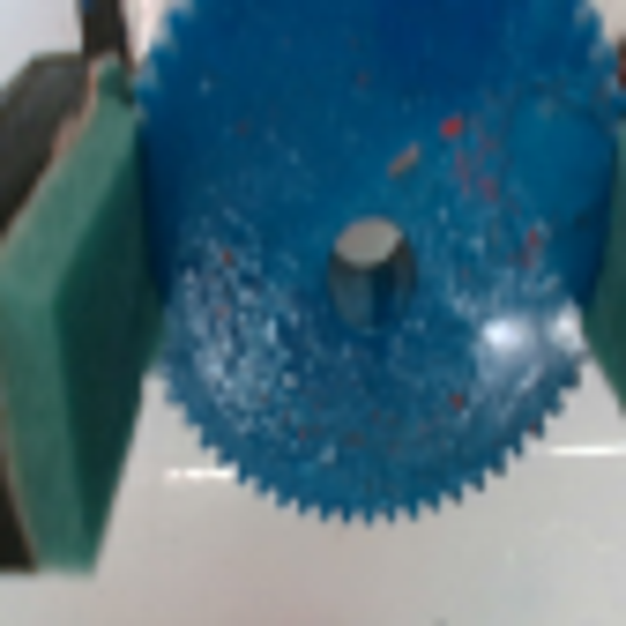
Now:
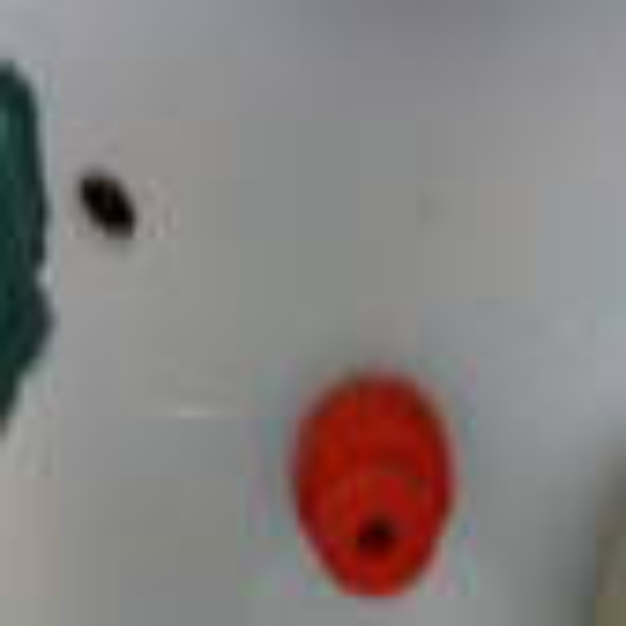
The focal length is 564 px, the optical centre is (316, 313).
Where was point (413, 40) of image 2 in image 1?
out of view
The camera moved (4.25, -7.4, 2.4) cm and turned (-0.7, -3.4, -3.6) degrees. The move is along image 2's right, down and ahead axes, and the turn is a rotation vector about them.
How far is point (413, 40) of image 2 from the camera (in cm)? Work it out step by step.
Match in image 1: out of view, so can't triangulate
Estimated depth: about 26.2 cm
